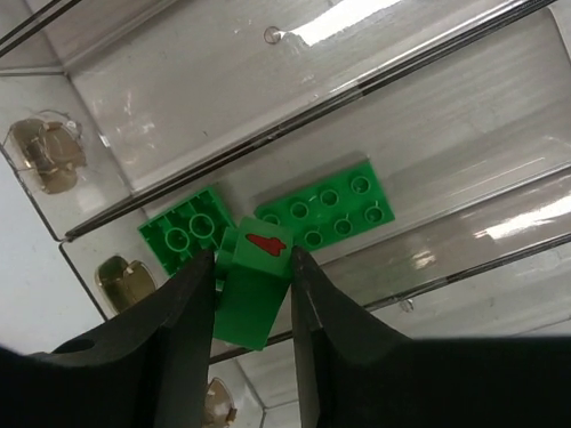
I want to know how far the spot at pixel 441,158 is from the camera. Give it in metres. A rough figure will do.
About 0.22 meters
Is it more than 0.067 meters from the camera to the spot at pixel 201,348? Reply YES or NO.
YES
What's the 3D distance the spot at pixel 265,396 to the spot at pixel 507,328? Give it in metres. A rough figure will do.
About 0.15 meters
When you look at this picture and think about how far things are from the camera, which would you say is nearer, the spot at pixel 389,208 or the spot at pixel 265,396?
The spot at pixel 389,208
